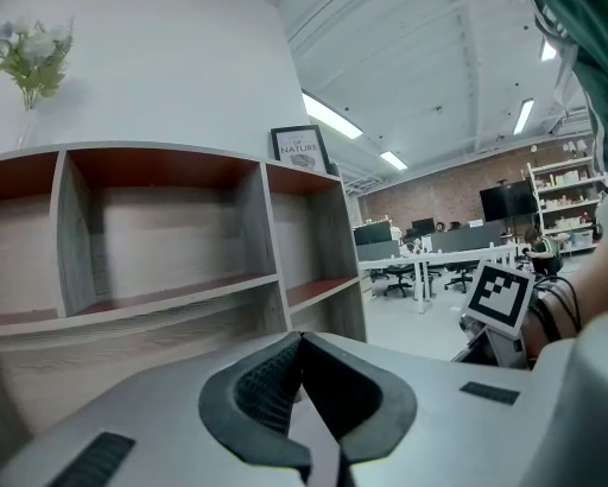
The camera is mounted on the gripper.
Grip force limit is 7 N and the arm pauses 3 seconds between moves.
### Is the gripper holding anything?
No, the gripper doesn't appear to be holding anything.

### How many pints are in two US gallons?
There are 16 US pints in two US gallons.

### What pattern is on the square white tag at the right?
A black and white marker pattern

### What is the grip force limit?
7 N

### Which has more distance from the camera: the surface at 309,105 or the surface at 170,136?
the surface at 309,105

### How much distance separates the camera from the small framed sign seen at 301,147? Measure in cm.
around 51 cm

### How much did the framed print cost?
Can't tell from the photo

